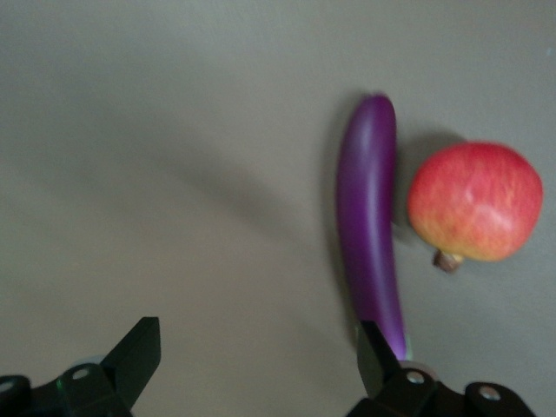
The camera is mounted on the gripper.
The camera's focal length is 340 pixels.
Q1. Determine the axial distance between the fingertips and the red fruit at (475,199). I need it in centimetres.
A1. ~3.1 centimetres.

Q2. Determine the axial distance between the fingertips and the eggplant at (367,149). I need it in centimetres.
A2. ~5.7 centimetres.

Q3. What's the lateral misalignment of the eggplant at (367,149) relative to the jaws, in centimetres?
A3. 6.5 centimetres to the right.

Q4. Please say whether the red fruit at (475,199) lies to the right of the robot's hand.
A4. Yes.

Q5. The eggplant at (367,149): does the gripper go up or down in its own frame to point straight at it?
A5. Up.

